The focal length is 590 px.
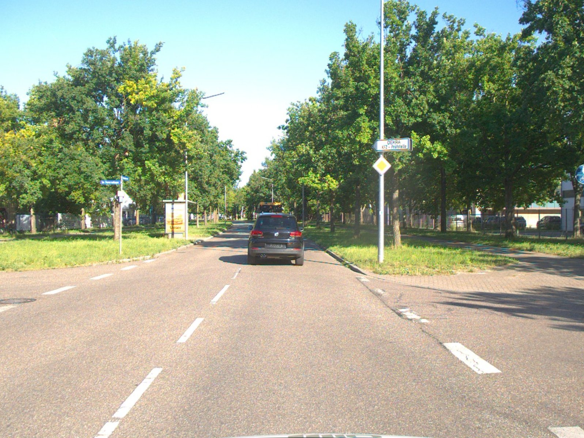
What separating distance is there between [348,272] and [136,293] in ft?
23.1

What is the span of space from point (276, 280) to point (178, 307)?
4814 mm

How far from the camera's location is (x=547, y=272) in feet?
52.5

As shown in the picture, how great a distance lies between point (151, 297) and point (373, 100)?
15.0 meters

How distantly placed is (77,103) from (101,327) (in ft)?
67.6

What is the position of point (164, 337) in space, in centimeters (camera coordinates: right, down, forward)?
(-165, 145, 766)

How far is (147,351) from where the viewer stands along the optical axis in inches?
266

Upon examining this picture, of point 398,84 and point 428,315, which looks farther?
point 398,84

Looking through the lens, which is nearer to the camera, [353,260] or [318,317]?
[318,317]

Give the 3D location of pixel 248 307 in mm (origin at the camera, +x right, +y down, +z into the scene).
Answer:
(-746, 1437, 10025)

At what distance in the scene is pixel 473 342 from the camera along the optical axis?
7319mm

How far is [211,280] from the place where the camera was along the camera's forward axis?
14414 millimetres

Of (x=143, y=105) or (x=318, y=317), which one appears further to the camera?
(x=143, y=105)

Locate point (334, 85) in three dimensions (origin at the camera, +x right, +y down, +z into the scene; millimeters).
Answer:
(1666, -4943, 22861)

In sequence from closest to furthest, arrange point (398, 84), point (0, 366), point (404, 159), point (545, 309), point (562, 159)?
point (0, 366) → point (545, 309) → point (398, 84) → point (404, 159) → point (562, 159)

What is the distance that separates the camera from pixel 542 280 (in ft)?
47.8

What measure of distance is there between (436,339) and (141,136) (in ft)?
75.8

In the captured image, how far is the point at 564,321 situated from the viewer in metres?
8.73

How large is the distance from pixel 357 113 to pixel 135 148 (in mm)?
10640

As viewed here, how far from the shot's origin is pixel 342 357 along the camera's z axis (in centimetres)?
650

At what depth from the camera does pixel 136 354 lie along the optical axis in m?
6.54

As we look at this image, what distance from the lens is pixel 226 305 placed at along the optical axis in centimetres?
1024

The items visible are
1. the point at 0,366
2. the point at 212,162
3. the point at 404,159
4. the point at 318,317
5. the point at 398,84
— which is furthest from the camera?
the point at 212,162
